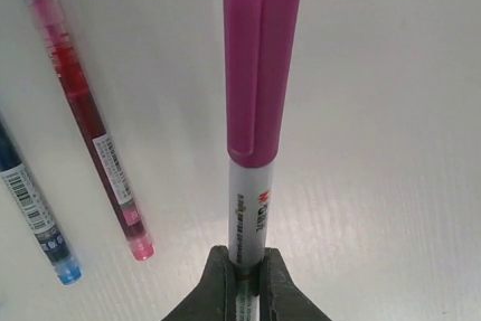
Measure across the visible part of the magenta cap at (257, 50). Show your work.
Real span ≈ 1.1 cm
Edge pixels: (225, 50), (291, 50)
Span in the image = 291 - 225 = 66 px
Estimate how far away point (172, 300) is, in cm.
21.5
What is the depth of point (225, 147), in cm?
18.7
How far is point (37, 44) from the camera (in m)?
0.163
